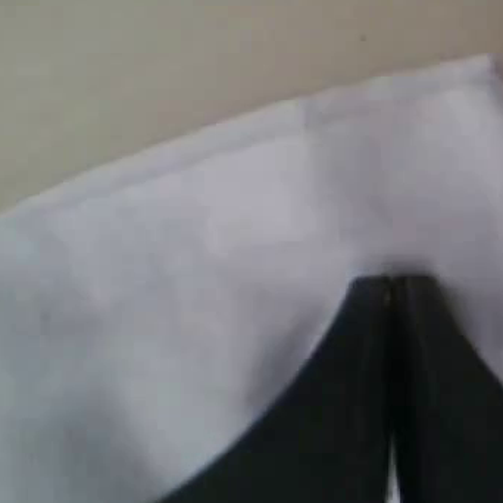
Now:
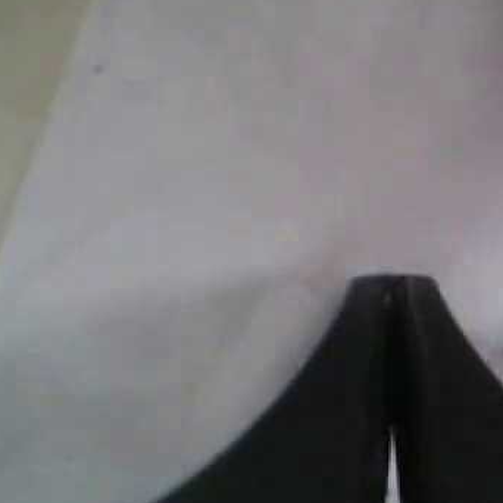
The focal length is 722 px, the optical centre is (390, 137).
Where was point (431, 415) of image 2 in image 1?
on the gripper
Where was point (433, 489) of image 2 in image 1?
on the gripper
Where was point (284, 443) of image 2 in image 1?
on the gripper
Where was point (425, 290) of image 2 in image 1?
on the gripper
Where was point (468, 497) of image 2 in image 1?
on the gripper
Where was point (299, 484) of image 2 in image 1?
on the gripper
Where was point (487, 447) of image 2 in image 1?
on the gripper
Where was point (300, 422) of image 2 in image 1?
on the gripper
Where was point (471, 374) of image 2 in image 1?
on the gripper
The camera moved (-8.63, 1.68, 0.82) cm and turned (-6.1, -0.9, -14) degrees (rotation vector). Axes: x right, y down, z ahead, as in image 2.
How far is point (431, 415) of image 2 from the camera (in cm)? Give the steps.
Same point in image 1: it moves with the camera, so can't triangulate
Estimated depth ~ 7.7 cm
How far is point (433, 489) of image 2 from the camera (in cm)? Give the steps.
Same point in image 1: it moves with the camera, so can't triangulate
Estimated depth ~ 6.3 cm
